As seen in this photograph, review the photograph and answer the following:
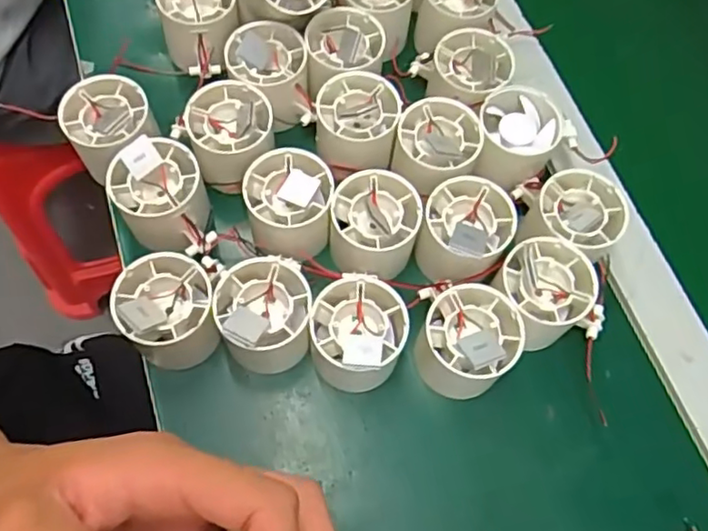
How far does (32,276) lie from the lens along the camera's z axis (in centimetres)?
102.3

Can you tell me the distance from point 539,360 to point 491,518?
9.8 centimetres

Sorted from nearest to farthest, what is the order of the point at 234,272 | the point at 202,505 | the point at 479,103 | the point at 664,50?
the point at 202,505
the point at 234,272
the point at 479,103
the point at 664,50

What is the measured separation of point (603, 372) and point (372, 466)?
152 mm

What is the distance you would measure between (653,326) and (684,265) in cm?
33.2

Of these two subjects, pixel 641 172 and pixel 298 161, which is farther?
pixel 641 172

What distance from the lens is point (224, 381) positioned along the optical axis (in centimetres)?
38.5

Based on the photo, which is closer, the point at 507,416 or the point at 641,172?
the point at 507,416

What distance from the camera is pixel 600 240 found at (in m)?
0.379

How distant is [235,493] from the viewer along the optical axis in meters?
0.214

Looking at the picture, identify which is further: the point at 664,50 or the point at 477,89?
the point at 664,50

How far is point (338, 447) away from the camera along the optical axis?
36.9 cm

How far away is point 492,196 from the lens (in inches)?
15.27

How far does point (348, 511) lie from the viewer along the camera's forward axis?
355mm

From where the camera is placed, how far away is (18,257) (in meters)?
1.012

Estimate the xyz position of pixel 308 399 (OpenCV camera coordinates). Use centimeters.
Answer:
(-2.7, 8.0, 38.0)

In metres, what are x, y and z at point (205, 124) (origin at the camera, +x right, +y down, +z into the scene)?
(-0.093, -0.089, 0.399)

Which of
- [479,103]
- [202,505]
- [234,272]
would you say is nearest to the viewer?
[202,505]

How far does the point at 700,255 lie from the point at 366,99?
17.99 inches

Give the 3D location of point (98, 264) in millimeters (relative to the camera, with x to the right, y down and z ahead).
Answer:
(-424, -2, 1053)

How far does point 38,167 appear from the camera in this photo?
820 millimetres

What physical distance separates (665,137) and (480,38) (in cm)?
32.5

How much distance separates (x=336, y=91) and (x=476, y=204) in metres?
0.118
